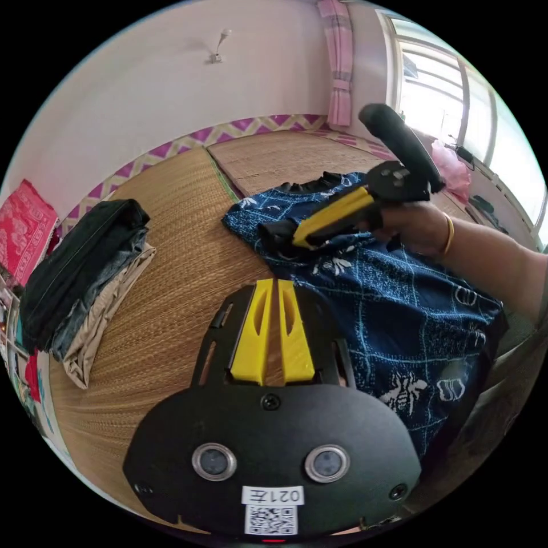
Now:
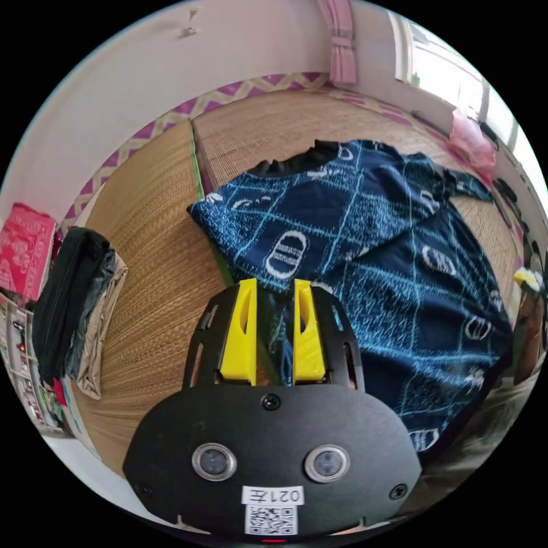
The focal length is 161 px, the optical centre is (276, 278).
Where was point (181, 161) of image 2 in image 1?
[207, 177]
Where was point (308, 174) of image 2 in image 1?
[321, 194]
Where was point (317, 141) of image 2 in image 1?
[324, 172]
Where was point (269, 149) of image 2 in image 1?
[287, 176]
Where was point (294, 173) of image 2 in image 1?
[311, 193]
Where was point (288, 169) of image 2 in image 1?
[306, 189]
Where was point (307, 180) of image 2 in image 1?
[321, 198]
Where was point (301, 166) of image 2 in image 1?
[315, 188]
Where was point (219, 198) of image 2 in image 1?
[254, 202]
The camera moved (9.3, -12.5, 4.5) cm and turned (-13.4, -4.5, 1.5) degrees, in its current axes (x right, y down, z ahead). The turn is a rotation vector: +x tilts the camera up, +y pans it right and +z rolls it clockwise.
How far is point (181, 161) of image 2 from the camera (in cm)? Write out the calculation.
Same point in image 1: (207, 177)
Lens distortion: too large to triangulate
Estimated depth ≈ 48.1 cm
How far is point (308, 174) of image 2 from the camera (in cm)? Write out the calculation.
Same point in image 1: (321, 194)
Lens distortion: too large to triangulate
Estimated depth ≈ 32.7 cm
